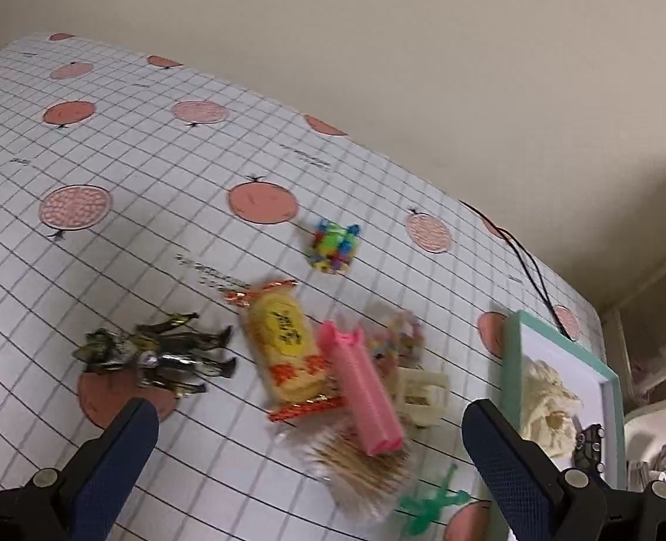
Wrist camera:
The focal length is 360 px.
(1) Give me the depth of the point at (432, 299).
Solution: The depth is 357 mm.
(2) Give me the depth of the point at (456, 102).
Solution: The depth is 472 mm.
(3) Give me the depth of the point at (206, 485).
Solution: The depth is 183 mm.
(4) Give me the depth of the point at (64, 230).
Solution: The depth is 243 mm.
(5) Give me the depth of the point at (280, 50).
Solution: The depth is 491 mm.
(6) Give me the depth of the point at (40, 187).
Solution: The depth is 255 mm.
